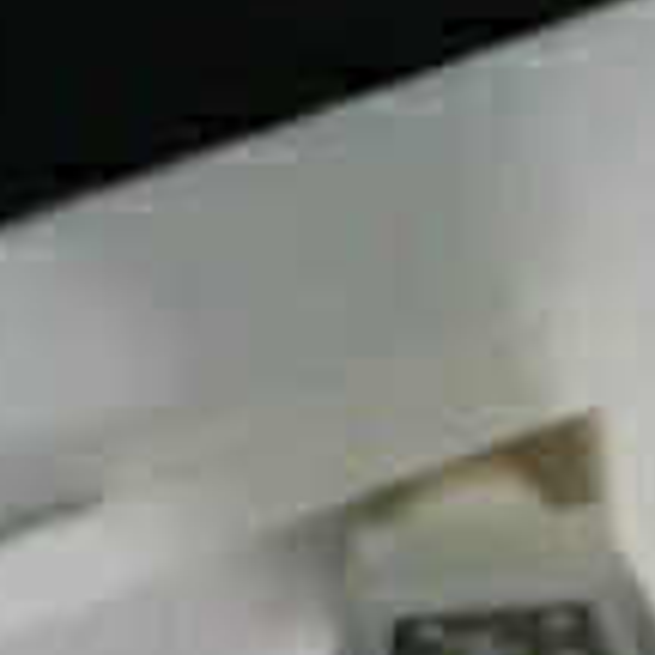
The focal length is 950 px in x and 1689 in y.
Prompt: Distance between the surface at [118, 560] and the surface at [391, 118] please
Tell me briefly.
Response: Roughly 46 millimeters in a straight line.

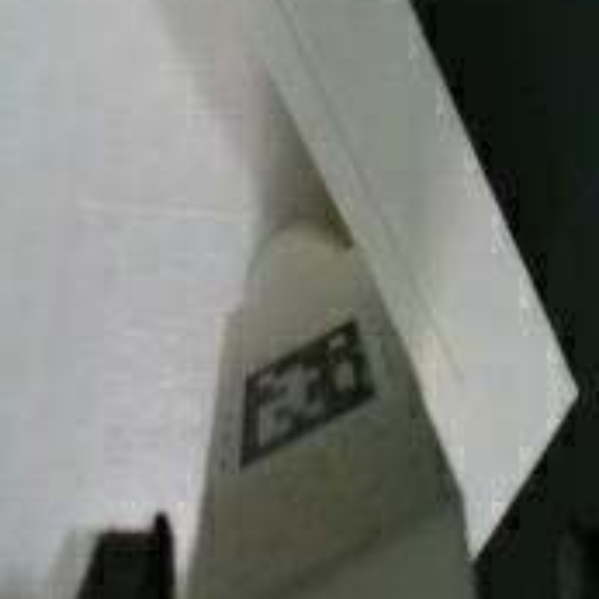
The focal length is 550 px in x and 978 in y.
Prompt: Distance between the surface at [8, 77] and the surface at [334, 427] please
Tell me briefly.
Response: Roughly 100 millimeters in a straight line.

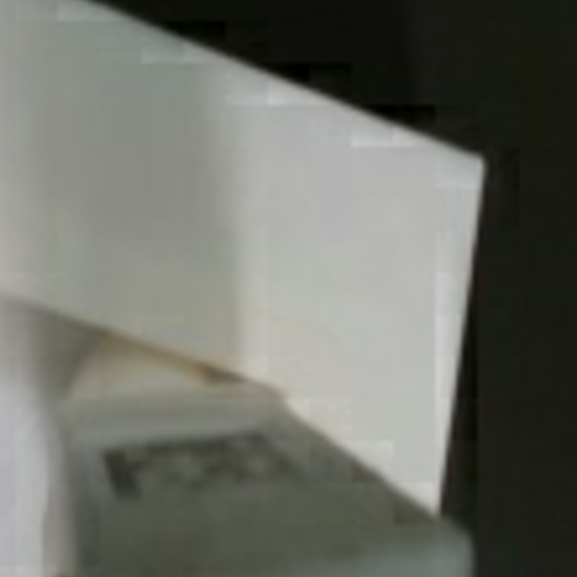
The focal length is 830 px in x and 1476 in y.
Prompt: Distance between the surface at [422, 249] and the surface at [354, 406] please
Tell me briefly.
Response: Roughly 18 millimeters in a straight line.

